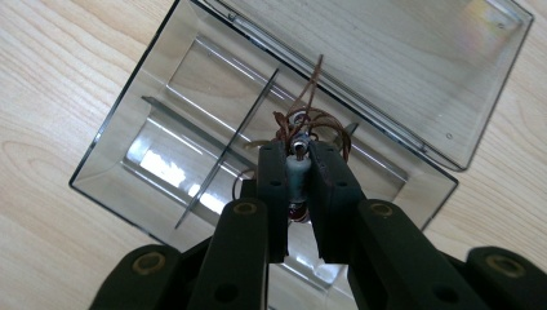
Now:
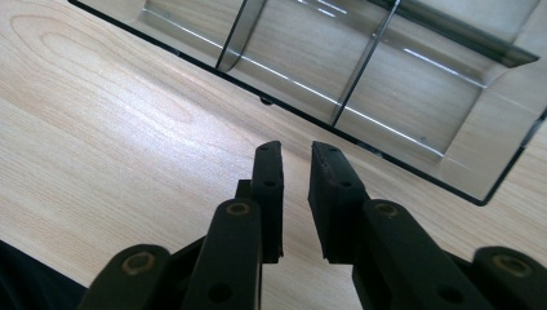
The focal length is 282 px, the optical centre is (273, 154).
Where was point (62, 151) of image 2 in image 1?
[35, 252]
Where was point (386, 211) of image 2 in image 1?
on the gripper
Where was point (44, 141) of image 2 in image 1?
[18, 242]
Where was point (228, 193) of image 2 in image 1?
hidden
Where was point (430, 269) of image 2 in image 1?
on the gripper
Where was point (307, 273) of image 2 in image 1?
out of view
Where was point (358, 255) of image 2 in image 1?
on the gripper
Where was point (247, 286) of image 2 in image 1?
on the gripper
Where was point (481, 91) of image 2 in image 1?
hidden
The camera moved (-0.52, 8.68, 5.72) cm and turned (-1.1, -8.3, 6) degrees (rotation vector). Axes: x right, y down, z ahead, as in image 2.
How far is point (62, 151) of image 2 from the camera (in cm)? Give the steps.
Match in image 1: (35, 252)
Lens distortion: small
Corrected for the turn = (35, 252) rotated by (1.1, 8.3, -6) degrees = (109, 257)
Shift in y = 257 - 151 = 106 px
Pixels from centre = 257 - 154 = 103 px
Depth = (focal length · move down - pixels from centre · move ahead) / shift = (282 · 8.68 - 103 · 5.72) / 106 = (2447.76 - 589.16) / 106 = 1858.6 / 106 = 17.5 cm
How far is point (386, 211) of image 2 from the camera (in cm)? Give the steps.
Match in image 1: it moves with the camera, so can't triangulate
Depth ≈ 7.0 cm
